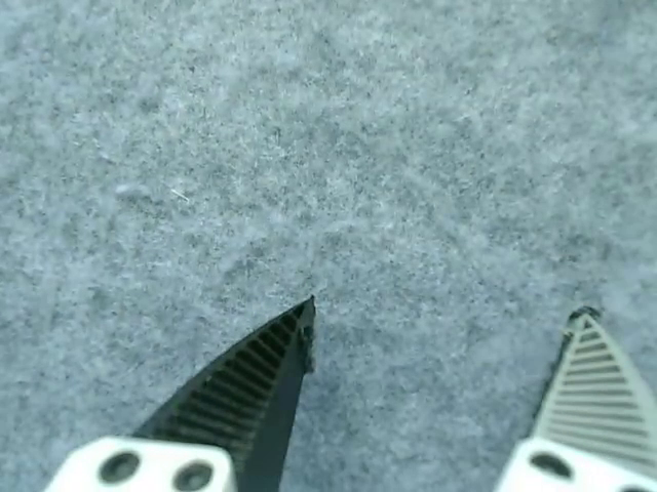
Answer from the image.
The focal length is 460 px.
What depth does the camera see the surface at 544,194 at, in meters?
0.129 meters
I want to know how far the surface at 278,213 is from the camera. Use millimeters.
136 millimeters
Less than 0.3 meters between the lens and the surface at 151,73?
yes
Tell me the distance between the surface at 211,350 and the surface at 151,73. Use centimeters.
8.6 centimeters
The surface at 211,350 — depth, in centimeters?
13.7 centimeters
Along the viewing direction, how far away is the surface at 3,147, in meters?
0.146 meters
